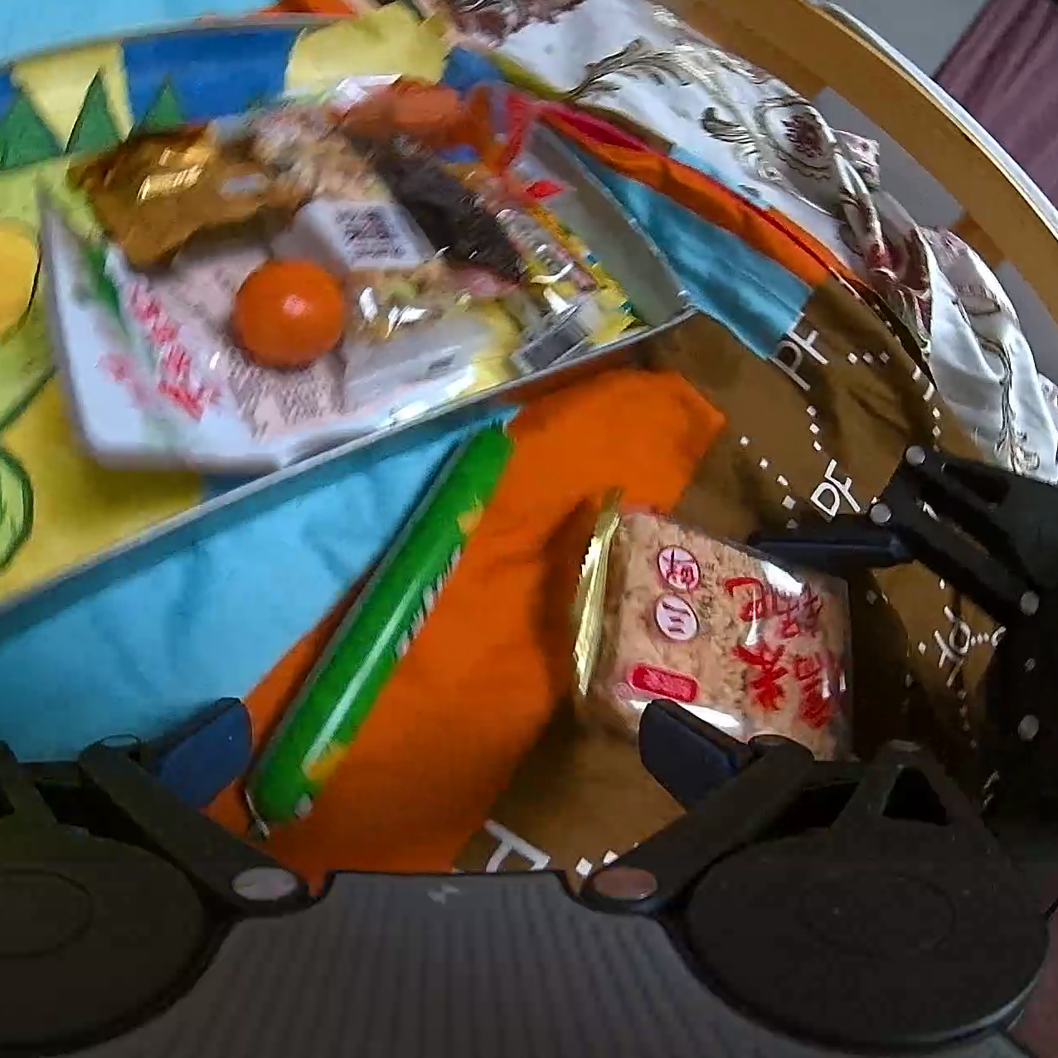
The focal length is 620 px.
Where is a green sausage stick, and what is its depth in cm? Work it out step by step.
Position in the image: (380, 611)
Endpoints: (349, 610), (408, 647)
Span in pixels = √((408 − 349)² + (647 − 610)²) = 70 px
Actual span ≈ 1.9 cm
Distance = focal length × actual span ÷ span in pixels = 620 × 1.9 ÷ 70 = 16.8 cm
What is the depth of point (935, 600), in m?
0.242
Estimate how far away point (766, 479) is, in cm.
21.0
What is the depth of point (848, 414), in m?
0.250
